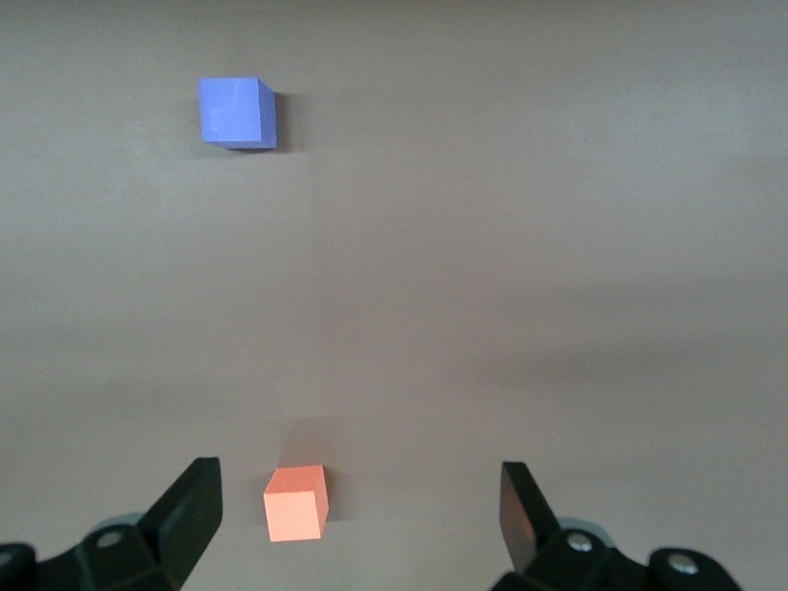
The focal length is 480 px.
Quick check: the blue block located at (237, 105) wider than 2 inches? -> Yep.
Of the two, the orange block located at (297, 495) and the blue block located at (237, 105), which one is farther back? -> Of the two, the orange block located at (297, 495) and the blue block located at (237, 105), the farther is the orange block.
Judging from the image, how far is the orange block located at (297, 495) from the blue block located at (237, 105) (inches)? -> The Euclidean distance from the orange block located at (297, 495) to the blue block located at (237, 105) measures 17.0 inches.
